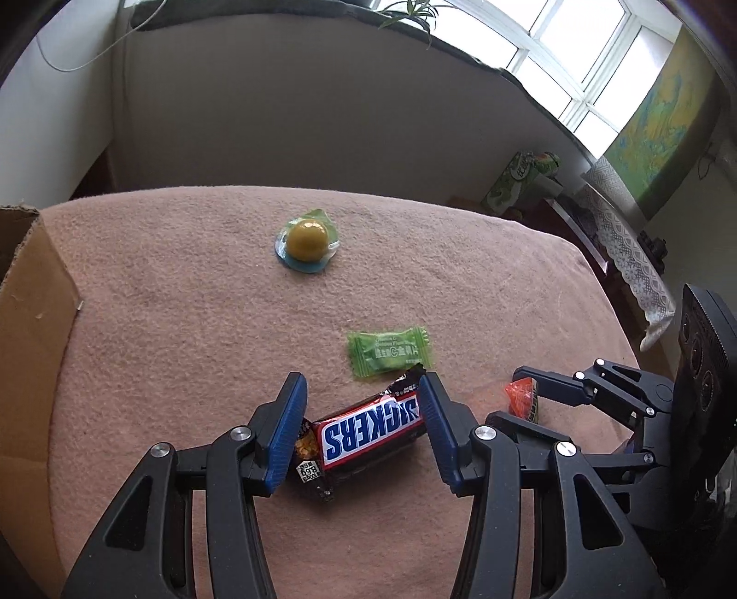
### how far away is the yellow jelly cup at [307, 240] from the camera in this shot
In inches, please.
6.3 inches

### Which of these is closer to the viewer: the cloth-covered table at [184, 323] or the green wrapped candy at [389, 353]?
the cloth-covered table

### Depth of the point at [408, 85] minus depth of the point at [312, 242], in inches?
12.8 inches

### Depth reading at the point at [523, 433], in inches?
5.0 inches

